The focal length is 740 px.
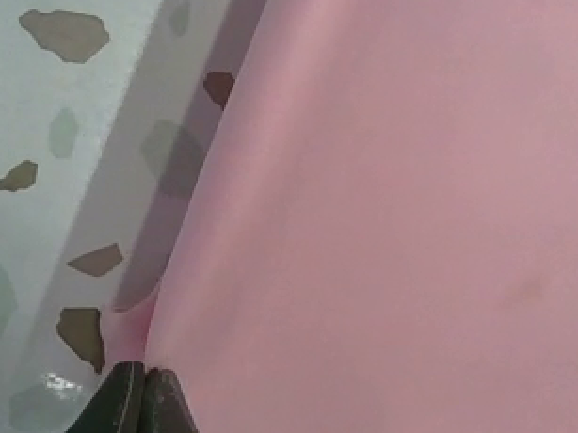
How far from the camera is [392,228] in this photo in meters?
0.194

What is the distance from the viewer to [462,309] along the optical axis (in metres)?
0.208

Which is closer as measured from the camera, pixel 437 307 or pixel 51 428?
pixel 51 428

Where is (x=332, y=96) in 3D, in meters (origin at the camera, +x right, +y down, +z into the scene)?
(0.010, -0.029, 0.182)

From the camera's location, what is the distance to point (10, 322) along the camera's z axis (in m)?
0.169

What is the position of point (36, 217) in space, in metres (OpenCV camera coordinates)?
(-0.060, 0.000, 0.170)

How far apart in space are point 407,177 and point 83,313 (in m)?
0.089

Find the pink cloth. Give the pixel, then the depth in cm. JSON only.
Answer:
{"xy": [475, 142], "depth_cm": 20.4}

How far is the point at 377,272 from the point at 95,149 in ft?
0.256

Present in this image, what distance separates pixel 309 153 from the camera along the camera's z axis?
0.180 metres

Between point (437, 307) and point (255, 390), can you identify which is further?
point (437, 307)

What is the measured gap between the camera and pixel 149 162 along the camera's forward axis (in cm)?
18.3

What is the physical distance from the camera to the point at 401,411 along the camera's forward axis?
204 millimetres

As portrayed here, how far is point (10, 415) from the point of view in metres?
0.170

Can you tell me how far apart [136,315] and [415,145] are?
0.083 meters

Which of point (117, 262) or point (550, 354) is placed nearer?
point (117, 262)

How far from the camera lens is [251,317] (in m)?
0.179

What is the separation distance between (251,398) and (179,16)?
9.7 cm
